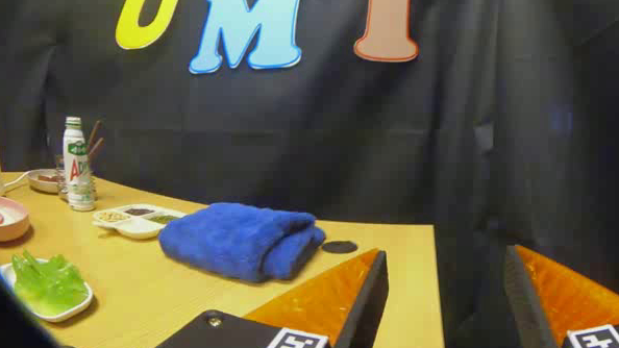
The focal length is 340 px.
From the lens, the surface at column 367, row 65 is about 28.1 inches away.
From the camera's viewpoint, the farther of the surface at column 559, row 29 and the surface at column 396, row 132 is the surface at column 396, row 132.
Measured from the camera, the surface at column 550, row 127 is 20.2 inches away.
